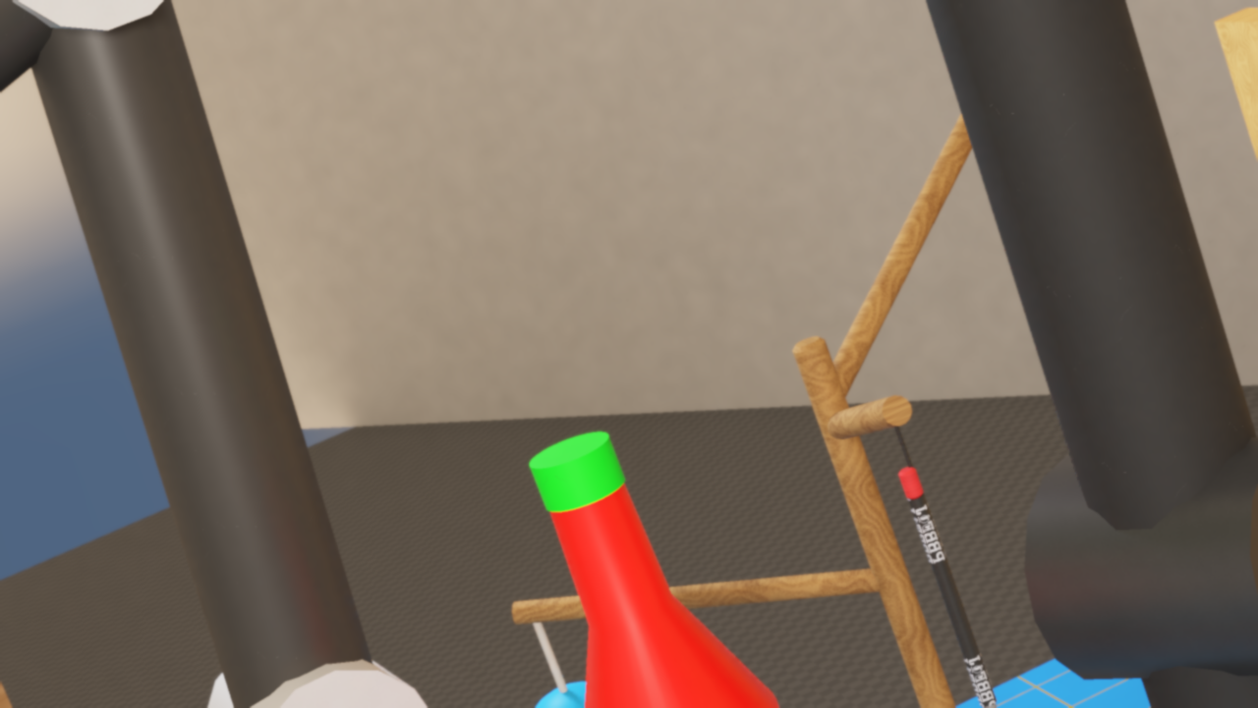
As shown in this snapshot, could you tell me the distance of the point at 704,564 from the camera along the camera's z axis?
155.41 inches

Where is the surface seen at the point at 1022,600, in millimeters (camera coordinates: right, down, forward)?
(506, 316, 3360)

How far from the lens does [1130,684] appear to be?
1.314 meters

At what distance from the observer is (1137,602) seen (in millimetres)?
935

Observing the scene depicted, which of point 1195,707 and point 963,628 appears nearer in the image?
point 1195,707

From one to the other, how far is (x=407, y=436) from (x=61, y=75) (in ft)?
14.579

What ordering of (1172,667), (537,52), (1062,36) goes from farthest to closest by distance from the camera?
(537,52)
(1172,667)
(1062,36)

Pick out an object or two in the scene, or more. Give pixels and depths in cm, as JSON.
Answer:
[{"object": "pen", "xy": [947, 587], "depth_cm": 107.2}]

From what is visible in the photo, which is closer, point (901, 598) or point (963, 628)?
point (963, 628)

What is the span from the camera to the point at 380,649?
13.516 feet

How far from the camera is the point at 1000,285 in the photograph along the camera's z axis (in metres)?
4.113

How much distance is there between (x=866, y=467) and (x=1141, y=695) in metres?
0.246

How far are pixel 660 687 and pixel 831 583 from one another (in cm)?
25.3

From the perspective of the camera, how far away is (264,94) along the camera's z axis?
538.2cm

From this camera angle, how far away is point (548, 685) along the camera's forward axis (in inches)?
145.17

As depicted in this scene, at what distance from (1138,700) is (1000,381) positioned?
2.933 meters

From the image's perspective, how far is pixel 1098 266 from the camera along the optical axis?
0.909 metres

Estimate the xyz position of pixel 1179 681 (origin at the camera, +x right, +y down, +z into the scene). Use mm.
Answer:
(200, 119, 950)
